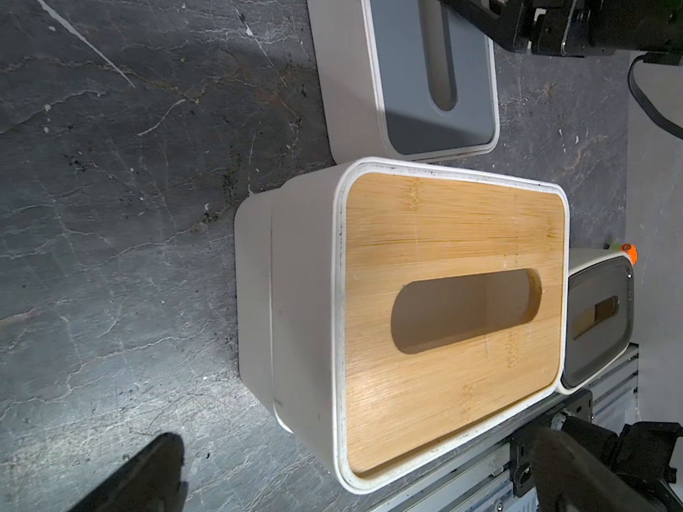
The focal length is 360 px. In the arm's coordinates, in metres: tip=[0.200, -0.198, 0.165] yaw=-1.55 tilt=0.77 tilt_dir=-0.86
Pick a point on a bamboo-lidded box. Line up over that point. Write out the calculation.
Bamboo-lidded box: at (449, 234)
Going straight down, the gripper lands at: (208, 343)
Error right in the picture ≈ 0.074 m
Error up in the picture ≈ 0.058 m
Picture right, in the arm's axes = (cos(yaw), sin(yaw)) = (cos(-1.55), sin(-1.55)) = (0.021, -1.000)
Picture up, in the arm's axes = (-sin(yaw), cos(yaw)) = (1.000, 0.021)
Move = error right × picture right + error up × picture up = 0.074 × (0.021, -1.000) + 0.058 × (1.000, 0.021) = (0.060, -0.073) m
New position = tip + move = (0.200, -0.198) + (0.060, -0.073) = (0.260, -0.271) m
Length of the move = √(0.060² + (-0.073)²) = 0.094 m
Lined up to begin with (within 0.02 m)? 0.094 ≥ 0.02, so no
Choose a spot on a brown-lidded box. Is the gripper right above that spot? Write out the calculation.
Brown-lidded box: at (459, 386)
Going straight down, the gripper lands at: (208, 343)
Error right in the picture ≈ 0.085 m
Error up in the picture ≈ -0.010 m
Picture right, in the arm's axes = (cos(yaw), sin(yaw)) = (cos(-1.55), sin(-1.55)) = (0.021, -1.000)
Picture up, in the arm's axes = (-sin(yaw), cos(yaw)) = (1.000, 0.021)
Move = error right × picture right + error up × picture up = 0.085 × (0.021, -1.000) + (-0.010) × (1.000, 0.021) = (-0.008, -0.085) m
New position = tip + move = (0.200, -0.198) + (-0.008, -0.085) = (0.192, -0.283) m
Length of the move = √((-0.008)² + (-0.085)²) = 0.085 m
Lined up (within 0.02 m)? 0.085 ≥ 0.02, so no
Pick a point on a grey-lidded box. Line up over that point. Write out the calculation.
Grey-lidded box: at (410, 55)
Going straight down, the gripper lands at: (208, 343)
Error right in the picture ≈ 0.103 m
Error up in the picture ≈ 0.164 m
Picture right, in the arm's axes = (cos(yaw), sin(yaw)) = (cos(-1.55), sin(-1.55)) = (0.021, -1.000)
Picture up, in the arm's axes = (-sin(yaw), cos(yaw)) = (1.000, 0.021)
Move = error right × picture right + error up × picture up = 0.103 × (0.021, -1.000) + 0.164 × (1.000, 0.021) = (0.166, -0.100) m
New position = tip + move = (0.200, -0.198) + (0.166, -0.100) = (0.366, -0.298) m
Length of the move = √(0.166² + (-0.100)²) = 0.194 m
Lined up to begin with (within 0.02 m)? 0.194 ≥ 0.02, so no
